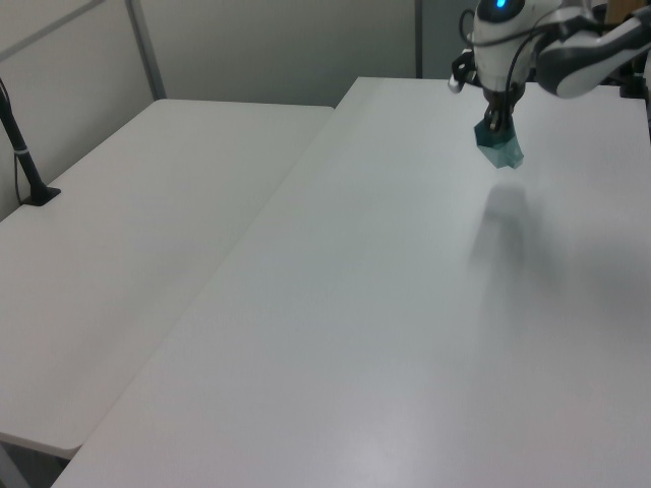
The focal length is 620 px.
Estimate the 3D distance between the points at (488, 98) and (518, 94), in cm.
5.2
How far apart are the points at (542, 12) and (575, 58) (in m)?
0.095
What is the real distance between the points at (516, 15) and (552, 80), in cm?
11.0
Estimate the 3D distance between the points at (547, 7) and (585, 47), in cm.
8.9
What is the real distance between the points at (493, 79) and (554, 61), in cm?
14.7
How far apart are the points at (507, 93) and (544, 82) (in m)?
0.147
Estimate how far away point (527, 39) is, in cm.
96.6
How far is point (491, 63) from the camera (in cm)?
101.1
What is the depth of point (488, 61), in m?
1.011
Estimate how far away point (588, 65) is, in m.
0.893
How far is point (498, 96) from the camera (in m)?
1.098
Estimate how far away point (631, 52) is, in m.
0.882
